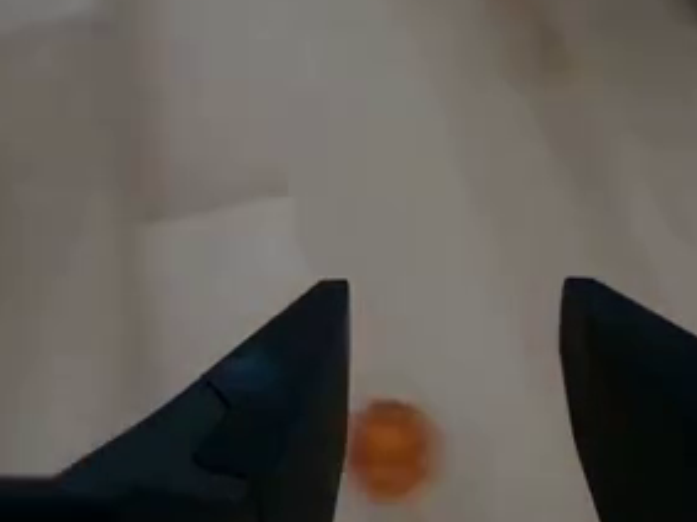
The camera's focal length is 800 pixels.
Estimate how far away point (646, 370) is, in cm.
7.7
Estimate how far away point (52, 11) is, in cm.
25.8
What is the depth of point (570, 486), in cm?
19.3
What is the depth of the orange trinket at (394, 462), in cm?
19.0
